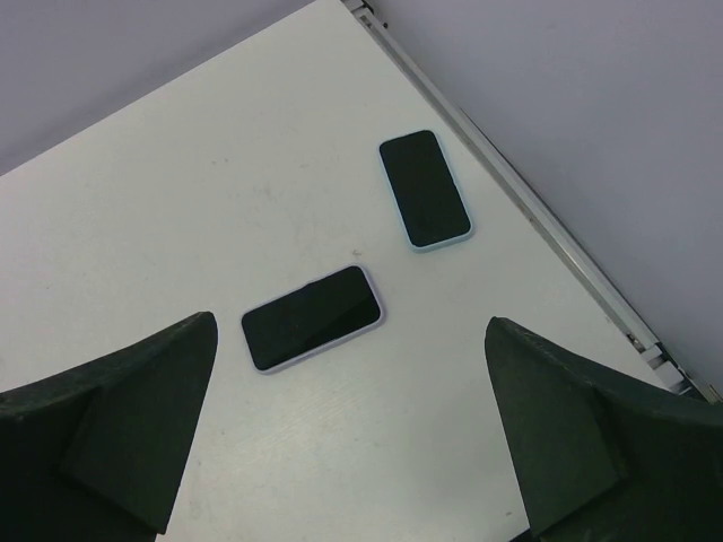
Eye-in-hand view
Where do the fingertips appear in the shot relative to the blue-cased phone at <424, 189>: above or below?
below
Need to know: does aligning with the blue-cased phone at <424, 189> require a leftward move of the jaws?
nope
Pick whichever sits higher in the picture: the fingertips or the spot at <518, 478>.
the fingertips
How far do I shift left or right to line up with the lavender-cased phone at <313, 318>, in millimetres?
47 mm left
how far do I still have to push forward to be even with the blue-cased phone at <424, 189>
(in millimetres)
320 mm
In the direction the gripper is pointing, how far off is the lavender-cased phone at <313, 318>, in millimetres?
190 mm
